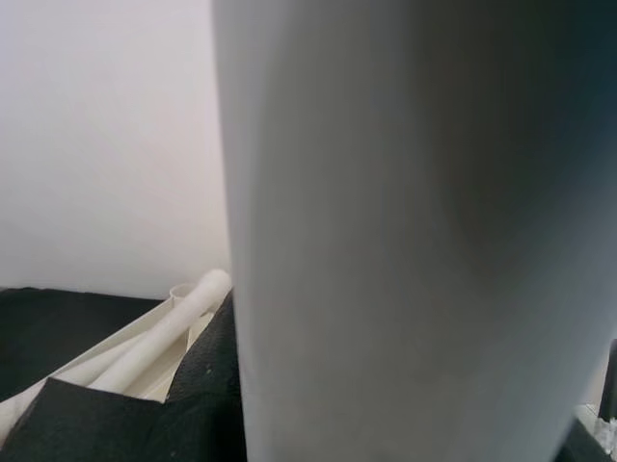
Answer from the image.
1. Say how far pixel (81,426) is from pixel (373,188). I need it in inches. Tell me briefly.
Approximately 2.3 in.
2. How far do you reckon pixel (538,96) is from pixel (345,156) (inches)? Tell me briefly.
Straight line: 1.2 in.
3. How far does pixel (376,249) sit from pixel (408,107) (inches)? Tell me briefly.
About 0.9 in apart.
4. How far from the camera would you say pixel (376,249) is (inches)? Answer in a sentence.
Pixel (376,249) sits about 2.6 in away.
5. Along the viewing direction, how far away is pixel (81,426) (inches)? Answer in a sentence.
Pixel (81,426) sits about 2.3 in away.
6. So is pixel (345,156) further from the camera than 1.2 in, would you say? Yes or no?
yes
